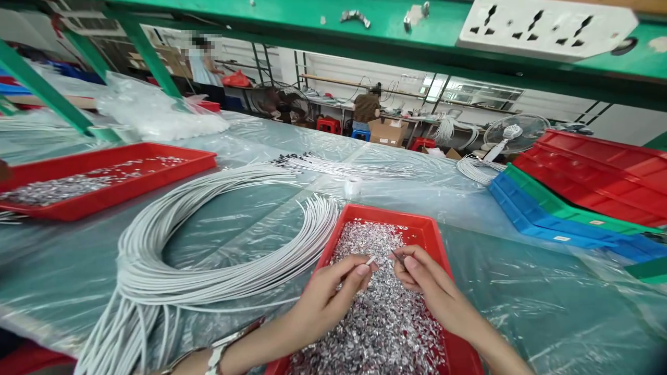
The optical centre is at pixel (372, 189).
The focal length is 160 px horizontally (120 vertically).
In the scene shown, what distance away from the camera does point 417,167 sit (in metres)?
0.850

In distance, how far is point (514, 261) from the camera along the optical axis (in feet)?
1.408

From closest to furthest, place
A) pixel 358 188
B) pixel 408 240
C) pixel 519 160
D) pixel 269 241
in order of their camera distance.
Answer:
pixel 269 241 < pixel 408 240 < pixel 358 188 < pixel 519 160

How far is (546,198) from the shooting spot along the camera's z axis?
1.566 feet

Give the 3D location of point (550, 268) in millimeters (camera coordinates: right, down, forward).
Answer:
(467, 276, 428)

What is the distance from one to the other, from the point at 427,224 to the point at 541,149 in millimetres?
555

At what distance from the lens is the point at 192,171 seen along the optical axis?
53.5cm

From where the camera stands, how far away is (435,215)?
533mm

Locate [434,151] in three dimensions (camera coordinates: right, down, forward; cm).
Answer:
(62.9, -50.2, 166.3)

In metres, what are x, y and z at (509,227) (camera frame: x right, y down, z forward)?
(0.454, 0.170, 0.543)

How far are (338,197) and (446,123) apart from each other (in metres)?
2.376

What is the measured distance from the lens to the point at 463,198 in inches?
25.77

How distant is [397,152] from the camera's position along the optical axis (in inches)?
39.62

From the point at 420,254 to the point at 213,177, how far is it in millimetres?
617

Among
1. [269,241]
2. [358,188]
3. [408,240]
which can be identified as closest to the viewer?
[269,241]

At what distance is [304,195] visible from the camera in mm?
528

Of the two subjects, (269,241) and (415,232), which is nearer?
(269,241)

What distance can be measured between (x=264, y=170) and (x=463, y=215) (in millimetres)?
732

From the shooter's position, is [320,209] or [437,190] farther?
[437,190]

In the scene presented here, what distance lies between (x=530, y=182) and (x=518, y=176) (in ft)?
0.233

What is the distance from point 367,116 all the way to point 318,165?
2000mm

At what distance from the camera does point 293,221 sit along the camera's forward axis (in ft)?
1.421
